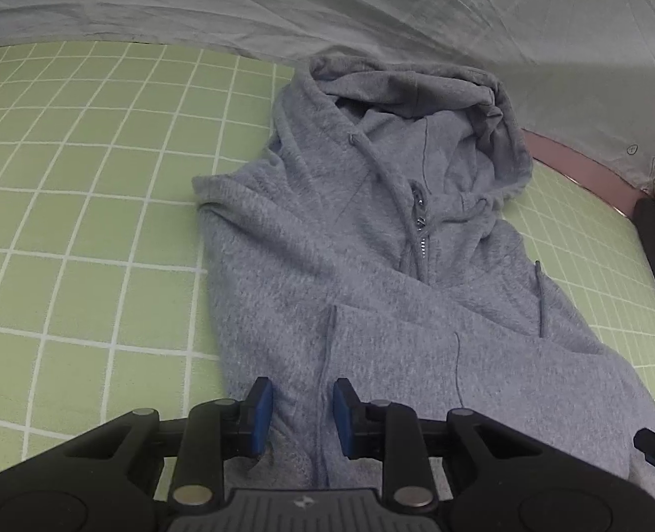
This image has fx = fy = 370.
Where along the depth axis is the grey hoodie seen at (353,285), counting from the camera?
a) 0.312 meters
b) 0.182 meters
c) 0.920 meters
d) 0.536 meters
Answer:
b) 0.182 meters
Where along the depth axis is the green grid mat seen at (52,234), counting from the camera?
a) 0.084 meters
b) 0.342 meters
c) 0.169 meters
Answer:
c) 0.169 meters
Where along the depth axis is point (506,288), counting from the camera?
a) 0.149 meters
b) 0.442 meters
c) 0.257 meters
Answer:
c) 0.257 meters
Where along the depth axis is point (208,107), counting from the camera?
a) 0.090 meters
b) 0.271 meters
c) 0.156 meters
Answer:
b) 0.271 meters
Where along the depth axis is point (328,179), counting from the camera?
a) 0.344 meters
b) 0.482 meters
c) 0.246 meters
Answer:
c) 0.246 meters
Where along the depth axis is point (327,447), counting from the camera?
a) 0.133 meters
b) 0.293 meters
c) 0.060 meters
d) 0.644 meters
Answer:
a) 0.133 meters
